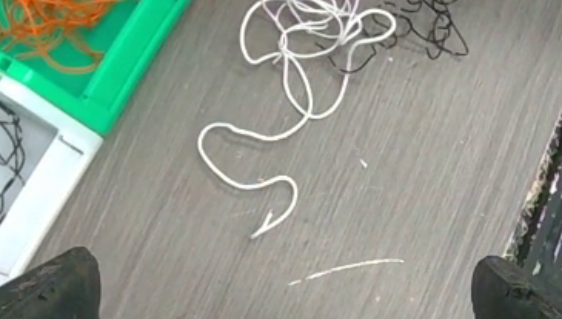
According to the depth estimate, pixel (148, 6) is 17.3 inches from the camera.
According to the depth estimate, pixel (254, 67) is 18.8 inches from the camera.
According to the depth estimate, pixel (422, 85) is 18.8 inches from the camera.
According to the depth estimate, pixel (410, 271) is 17.7 inches from the camera.
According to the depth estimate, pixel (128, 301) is 17.5 inches from the camera.
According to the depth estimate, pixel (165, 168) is 18.2 inches from the camera.
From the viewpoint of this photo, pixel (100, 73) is 16.8 inches away.
